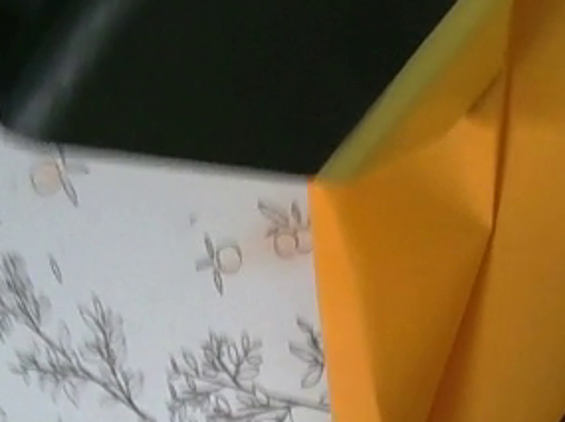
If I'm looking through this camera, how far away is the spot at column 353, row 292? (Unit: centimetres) The spot at column 353, row 292 sits about 13.0 centimetres away.
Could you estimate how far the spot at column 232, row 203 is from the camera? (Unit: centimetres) Around 15.5 centimetres.
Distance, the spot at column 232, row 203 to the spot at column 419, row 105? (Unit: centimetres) Roughly 6.3 centimetres.
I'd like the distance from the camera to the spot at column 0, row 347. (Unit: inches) That's 7.1 inches.
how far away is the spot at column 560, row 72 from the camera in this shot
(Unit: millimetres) Looks like 126 millimetres.
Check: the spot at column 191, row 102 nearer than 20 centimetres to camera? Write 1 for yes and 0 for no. 1
